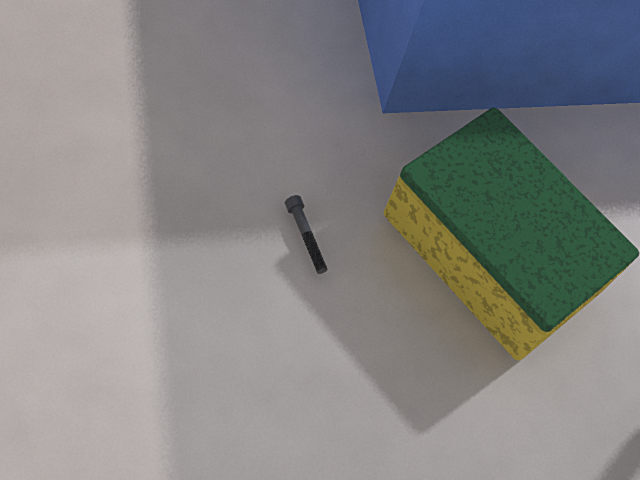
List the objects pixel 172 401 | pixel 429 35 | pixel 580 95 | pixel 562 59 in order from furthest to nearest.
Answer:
pixel 580 95 > pixel 562 59 > pixel 429 35 > pixel 172 401

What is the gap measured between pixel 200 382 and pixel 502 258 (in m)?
0.130

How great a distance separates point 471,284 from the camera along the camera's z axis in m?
0.387

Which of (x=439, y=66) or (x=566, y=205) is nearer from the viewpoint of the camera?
(x=566, y=205)

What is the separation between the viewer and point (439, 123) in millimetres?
445

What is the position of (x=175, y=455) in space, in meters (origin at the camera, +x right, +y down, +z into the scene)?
(-0.055, 0.082, 0.354)

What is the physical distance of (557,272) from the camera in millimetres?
371

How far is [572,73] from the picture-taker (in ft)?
1.433

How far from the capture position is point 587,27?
1.333 feet

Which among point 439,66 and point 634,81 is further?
point 634,81

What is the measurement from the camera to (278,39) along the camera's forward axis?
453 mm

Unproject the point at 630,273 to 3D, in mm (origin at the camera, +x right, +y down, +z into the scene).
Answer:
(141, 15, 422)

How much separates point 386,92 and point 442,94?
2.6cm

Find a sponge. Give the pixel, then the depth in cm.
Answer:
[507, 231], 37.6 cm

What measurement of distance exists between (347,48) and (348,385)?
0.566ft

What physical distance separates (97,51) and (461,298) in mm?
202

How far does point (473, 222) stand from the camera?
0.375m

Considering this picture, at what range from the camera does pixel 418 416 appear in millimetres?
376
